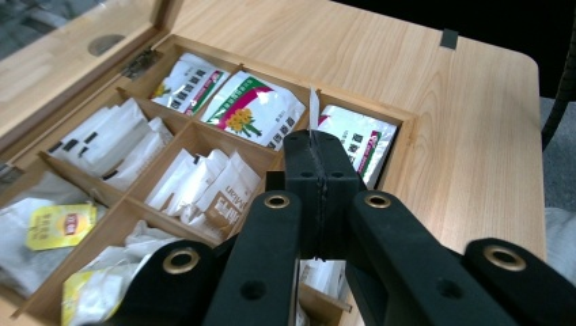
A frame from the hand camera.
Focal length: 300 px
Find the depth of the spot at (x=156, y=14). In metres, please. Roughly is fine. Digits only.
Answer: 0.23
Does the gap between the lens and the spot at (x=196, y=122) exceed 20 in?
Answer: no
